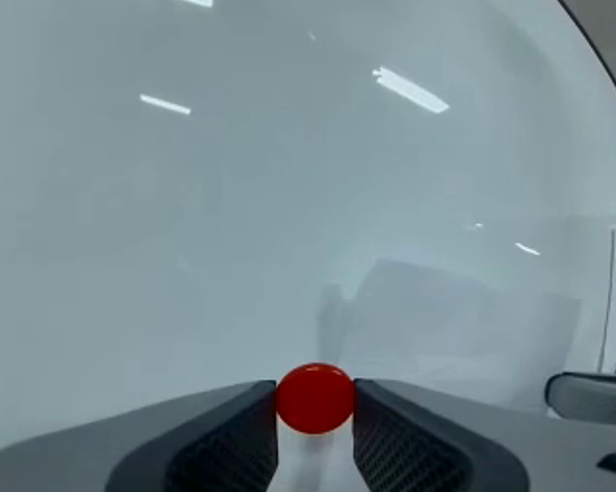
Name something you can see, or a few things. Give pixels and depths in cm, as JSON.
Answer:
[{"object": "red magnet", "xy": [313, 398], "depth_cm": 10.5}]

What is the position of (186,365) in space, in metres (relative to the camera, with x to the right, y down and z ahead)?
(-0.070, 0.069, 0.156)

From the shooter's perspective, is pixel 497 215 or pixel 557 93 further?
pixel 557 93

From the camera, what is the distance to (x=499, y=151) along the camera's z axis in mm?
230

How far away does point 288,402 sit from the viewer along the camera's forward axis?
10.6cm

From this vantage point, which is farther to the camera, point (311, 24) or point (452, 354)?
point (452, 354)

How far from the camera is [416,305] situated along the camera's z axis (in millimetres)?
206

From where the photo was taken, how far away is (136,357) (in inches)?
5.78

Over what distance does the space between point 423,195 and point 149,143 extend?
181 millimetres

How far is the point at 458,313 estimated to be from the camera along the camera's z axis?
222 mm

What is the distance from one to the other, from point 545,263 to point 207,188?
342 millimetres

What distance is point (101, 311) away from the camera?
5.50 inches

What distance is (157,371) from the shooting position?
0.151m

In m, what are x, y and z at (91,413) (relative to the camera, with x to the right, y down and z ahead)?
(-0.128, 0.099, 0.138)

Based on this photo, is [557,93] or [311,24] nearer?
[311,24]

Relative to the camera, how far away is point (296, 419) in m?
0.106

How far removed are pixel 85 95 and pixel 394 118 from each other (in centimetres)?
19.4

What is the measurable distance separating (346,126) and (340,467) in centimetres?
25.1
